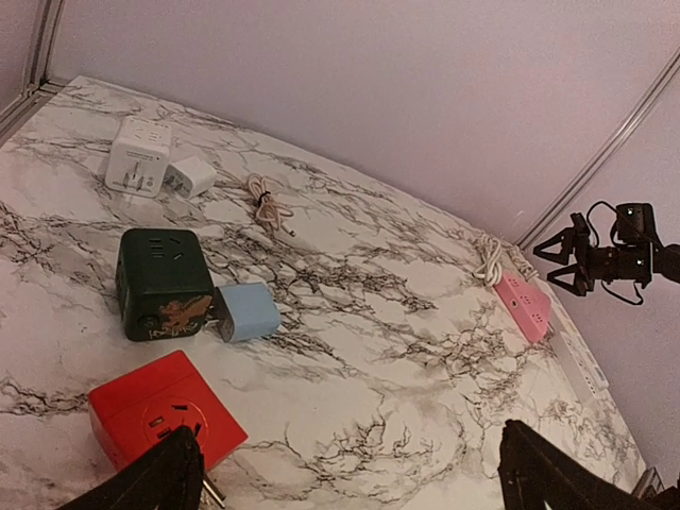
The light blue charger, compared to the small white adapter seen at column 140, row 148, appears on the right side in the image.
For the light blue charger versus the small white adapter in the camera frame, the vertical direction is down.
